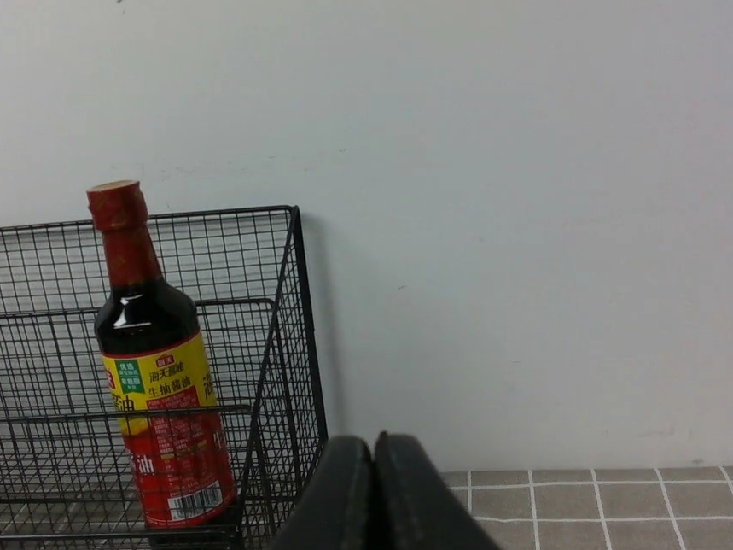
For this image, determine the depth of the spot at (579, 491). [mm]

Approx. 606 mm

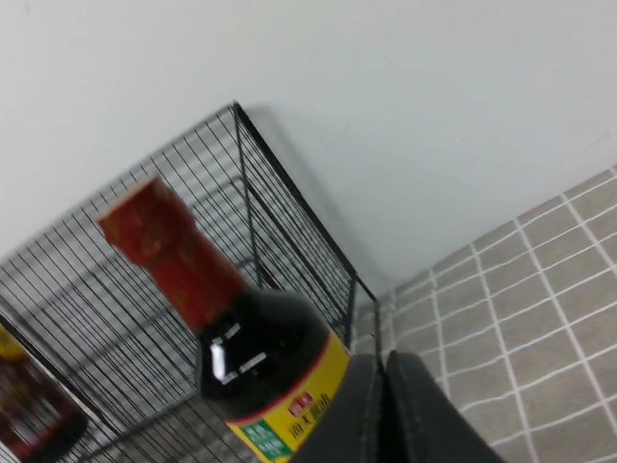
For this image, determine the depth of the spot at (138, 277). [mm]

Approx. 648 mm

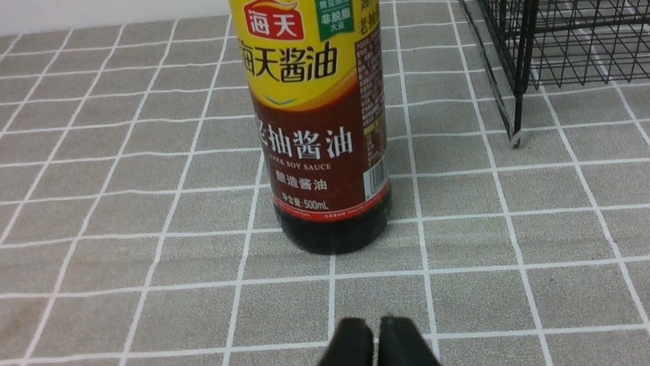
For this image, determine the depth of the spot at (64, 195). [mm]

Approx. 392 mm

